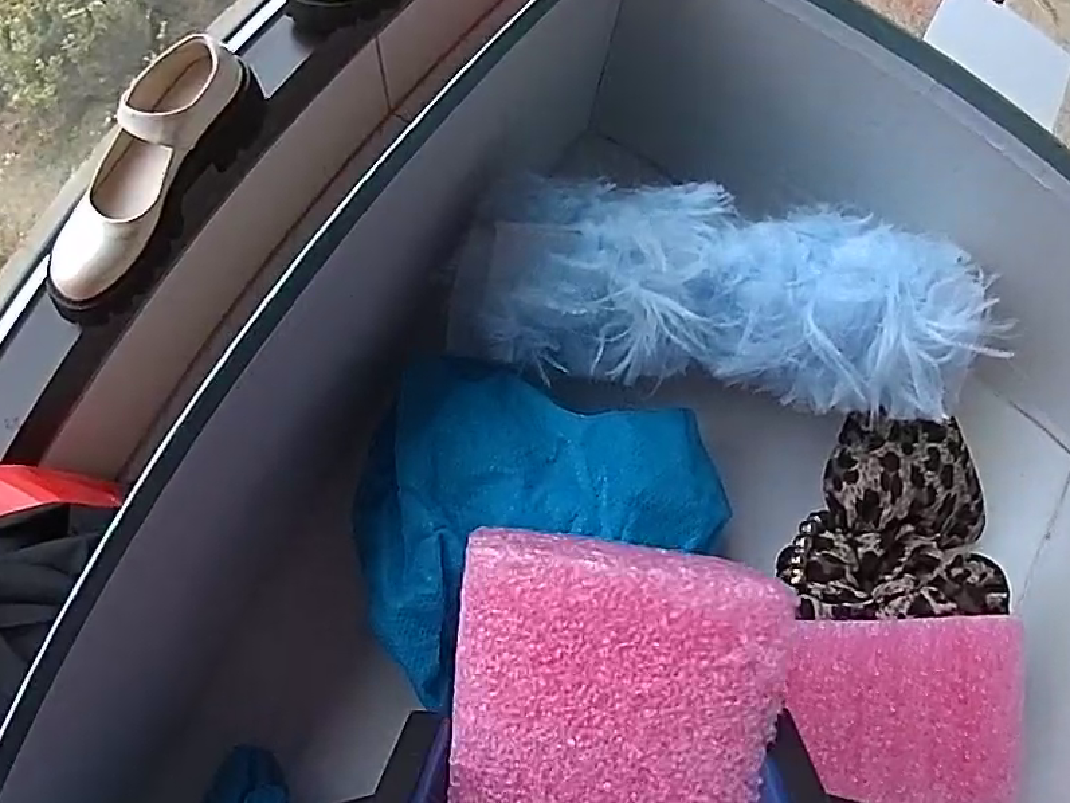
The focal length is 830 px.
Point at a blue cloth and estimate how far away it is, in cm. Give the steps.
Pixel: (470, 450)
Edge pixels: (364, 573), (637, 409)
Size in the image = √((637 − 364)² + (573 − 409)²) = 318 px
Real size ≈ 7.0 cm
Distance = focal length × real size / size in the image = 830 × 7.0 / 318 = 18.3 cm
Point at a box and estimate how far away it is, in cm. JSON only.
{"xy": [679, 50], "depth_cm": 19.0}
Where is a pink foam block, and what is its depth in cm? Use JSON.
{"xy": [902, 711], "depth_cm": 16.4}
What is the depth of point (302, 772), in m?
0.201
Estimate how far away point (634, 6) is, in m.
0.180
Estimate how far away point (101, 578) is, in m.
0.115
